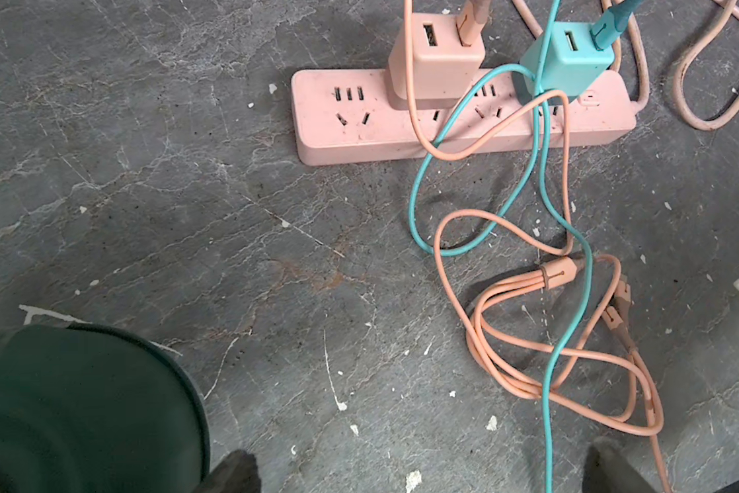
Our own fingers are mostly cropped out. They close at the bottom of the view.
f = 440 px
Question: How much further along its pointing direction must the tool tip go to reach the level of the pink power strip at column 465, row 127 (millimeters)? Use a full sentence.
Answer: In the gripper's forward direction, the gap from the tips to the pink power strip at column 465, row 127 measures 197 millimeters.

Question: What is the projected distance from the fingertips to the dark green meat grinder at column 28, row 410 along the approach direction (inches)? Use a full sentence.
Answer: Measured along the approach axis, the fingertips are short of the dark green meat grinder at column 28, row 410 by 0.4 inches.

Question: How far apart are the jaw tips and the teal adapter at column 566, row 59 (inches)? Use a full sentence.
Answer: Distance from the claw tips to the teal adapter at column 566, row 59 is estimated at 8.5 inches.

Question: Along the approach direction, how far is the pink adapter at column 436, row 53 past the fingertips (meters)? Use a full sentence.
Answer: To be level with the pink adapter at column 436, row 53, the gripper must still advance 0.163 meters.

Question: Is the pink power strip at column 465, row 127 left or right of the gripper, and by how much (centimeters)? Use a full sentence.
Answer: The side offset from the fingertips to the pink power strip at column 465, row 127 works out to 2.7 centimeters right.

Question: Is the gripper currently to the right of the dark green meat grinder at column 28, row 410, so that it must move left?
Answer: Yep.

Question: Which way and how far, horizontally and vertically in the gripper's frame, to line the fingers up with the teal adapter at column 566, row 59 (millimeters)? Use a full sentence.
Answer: To line the gripper up with the teal adapter at column 566, row 59 in its own frame, it should move 80 millimeters right and 55 millimeters up.

